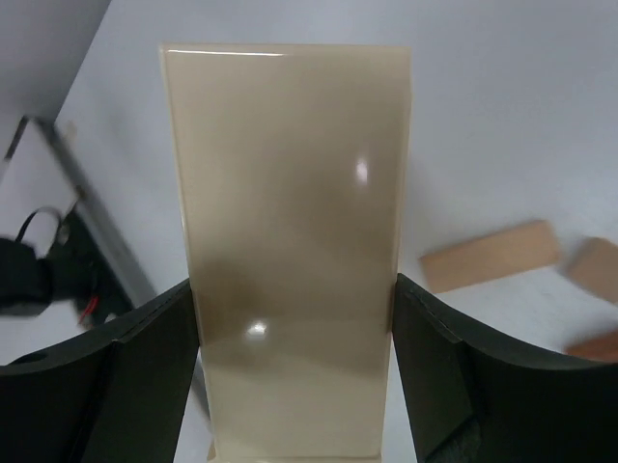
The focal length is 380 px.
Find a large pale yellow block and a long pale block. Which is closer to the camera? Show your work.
Large pale yellow block: at (291, 132), depth ≈ 11.5 cm
Long pale block: at (528, 246), depth ≈ 25.0 cm
Comparison: 11.5 < 25.0
Closer: large pale yellow block
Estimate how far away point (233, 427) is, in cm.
15.3
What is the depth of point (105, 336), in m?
0.088
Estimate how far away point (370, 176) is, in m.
0.120
